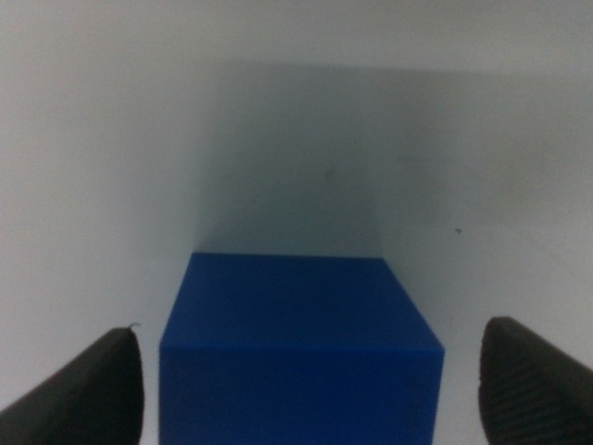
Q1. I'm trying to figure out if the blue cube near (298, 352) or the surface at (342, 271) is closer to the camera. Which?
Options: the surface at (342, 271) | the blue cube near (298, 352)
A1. the blue cube near (298, 352)

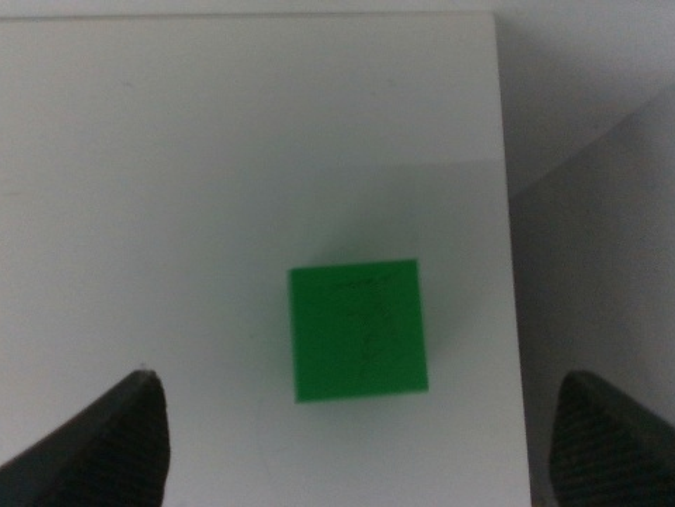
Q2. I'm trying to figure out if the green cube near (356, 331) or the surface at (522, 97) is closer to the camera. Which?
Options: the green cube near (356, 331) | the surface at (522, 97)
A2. the green cube near (356, 331)

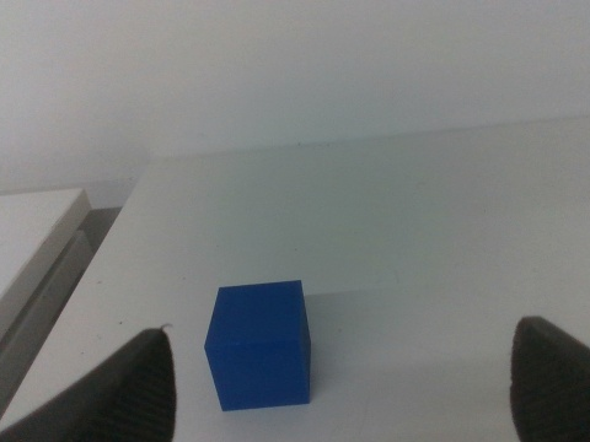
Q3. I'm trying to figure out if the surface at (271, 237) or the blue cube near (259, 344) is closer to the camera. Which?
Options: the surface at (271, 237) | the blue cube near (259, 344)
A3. the blue cube near (259, 344)

